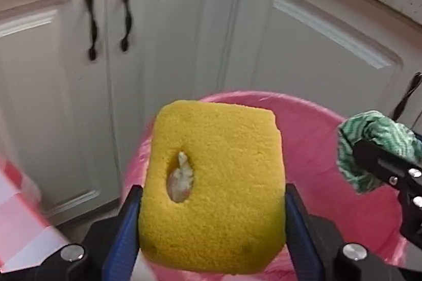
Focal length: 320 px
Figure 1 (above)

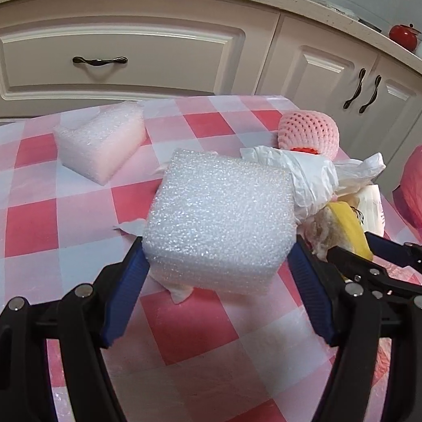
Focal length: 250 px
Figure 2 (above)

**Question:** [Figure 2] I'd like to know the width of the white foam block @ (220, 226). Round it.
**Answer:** I'd put it at 7 cm.

